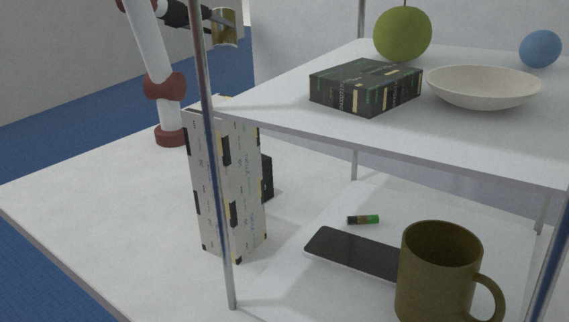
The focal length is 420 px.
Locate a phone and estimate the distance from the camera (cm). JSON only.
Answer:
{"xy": [354, 254], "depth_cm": 59.6}

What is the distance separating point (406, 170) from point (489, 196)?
0.690ft

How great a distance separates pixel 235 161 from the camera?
0.543m

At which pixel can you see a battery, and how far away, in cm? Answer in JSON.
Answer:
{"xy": [362, 219], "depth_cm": 66.3}

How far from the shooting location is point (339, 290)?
54.8 cm

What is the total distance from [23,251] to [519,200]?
199.2cm

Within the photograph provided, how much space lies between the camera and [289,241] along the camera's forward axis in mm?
651

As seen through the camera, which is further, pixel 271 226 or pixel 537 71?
pixel 271 226

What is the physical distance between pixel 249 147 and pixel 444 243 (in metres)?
0.272

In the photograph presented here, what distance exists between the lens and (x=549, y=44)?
463 mm

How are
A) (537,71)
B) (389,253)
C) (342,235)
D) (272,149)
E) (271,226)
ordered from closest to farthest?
(537,71)
(389,253)
(342,235)
(271,226)
(272,149)

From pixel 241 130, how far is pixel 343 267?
23.3 centimetres

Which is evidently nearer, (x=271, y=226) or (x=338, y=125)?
(x=338, y=125)

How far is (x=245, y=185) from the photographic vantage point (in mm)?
576

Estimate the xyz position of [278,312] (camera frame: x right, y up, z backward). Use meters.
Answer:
(-0.007, -0.187, -0.520)

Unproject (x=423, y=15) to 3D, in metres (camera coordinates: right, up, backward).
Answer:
(0.166, 0.173, -0.502)

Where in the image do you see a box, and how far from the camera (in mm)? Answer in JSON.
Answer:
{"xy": [235, 181], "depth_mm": 553}

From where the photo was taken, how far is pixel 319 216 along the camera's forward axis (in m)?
0.695

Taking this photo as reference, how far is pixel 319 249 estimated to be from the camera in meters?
0.609

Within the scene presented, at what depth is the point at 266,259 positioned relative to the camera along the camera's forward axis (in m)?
0.615
